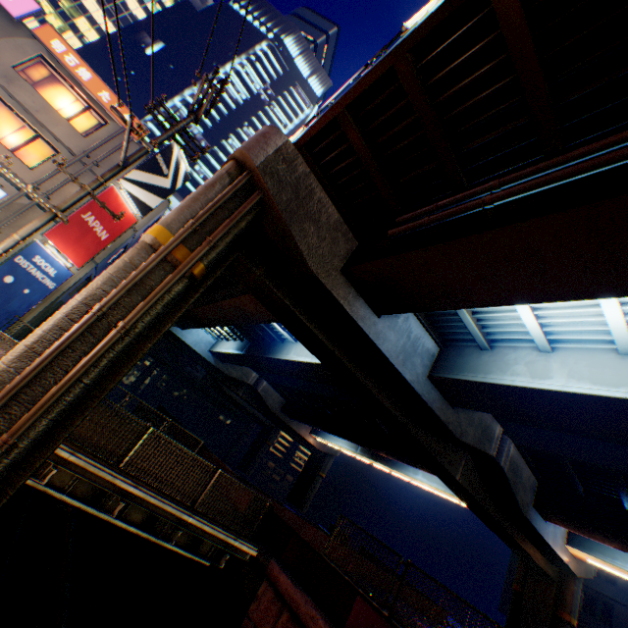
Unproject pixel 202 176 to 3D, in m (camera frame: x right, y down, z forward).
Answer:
(-16.88, -20.90, 47.59)

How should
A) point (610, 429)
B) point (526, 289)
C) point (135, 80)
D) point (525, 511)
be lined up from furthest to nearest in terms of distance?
point (135, 80) → point (525, 511) → point (610, 429) → point (526, 289)

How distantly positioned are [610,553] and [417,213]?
22385mm

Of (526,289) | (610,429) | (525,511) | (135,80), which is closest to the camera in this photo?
(526,289)

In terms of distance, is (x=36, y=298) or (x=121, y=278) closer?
(x=121, y=278)

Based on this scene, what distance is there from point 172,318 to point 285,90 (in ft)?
210

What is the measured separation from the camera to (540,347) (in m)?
9.32

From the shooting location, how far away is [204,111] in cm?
902

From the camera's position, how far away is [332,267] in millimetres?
9289

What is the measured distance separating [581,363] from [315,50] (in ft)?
288

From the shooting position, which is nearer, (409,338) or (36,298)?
(409,338)

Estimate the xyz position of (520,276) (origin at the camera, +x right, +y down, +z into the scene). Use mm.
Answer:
(4209, -770, 6398)

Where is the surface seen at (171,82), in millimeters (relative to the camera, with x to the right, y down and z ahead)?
(-20788, -33646, 45719)

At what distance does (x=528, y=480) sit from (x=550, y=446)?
9.76ft

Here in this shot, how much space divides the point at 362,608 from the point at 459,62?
11.9 m

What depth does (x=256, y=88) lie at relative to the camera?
5391cm

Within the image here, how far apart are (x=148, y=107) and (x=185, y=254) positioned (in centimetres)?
484

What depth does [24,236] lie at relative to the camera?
6996 mm

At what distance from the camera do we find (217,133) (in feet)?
162

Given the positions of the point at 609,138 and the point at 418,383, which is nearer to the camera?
the point at 609,138

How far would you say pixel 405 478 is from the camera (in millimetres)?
28312

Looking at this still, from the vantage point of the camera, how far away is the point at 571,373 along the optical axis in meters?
8.50

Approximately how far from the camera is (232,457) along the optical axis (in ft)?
225
